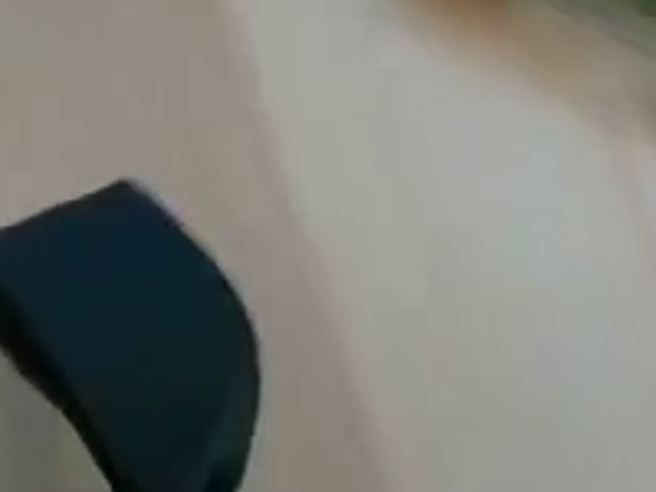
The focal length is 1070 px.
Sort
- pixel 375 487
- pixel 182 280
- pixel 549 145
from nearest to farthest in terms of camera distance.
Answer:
1. pixel 182 280
2. pixel 375 487
3. pixel 549 145

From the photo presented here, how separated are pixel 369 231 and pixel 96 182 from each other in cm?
3.6

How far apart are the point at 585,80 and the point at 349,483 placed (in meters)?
0.07

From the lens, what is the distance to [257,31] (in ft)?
0.49

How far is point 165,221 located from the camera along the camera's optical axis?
0.364 feet

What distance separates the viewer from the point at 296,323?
5.30 inches

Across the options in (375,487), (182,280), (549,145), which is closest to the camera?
(182,280)

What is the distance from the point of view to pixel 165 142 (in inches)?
5.43

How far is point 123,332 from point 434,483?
4.9 cm

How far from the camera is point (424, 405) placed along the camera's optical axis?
0.14 m

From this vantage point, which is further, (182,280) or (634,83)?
(634,83)

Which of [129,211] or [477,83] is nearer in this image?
[129,211]

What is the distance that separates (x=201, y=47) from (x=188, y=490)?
70mm

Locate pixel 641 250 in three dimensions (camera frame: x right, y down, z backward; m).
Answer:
(0.040, 0.001, -0.155)

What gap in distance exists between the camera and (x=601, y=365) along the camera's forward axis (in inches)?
5.77

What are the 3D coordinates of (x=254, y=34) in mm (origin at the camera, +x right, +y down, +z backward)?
(-11, -28, -148)

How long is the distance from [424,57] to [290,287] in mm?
40

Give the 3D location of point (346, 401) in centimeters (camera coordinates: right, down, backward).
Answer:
(0.2, 1.9, -13.3)

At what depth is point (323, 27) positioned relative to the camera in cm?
15.2

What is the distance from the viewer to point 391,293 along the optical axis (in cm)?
14.0

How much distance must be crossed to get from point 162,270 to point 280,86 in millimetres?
47

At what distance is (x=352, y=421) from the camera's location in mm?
132

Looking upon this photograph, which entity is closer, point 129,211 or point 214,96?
point 129,211
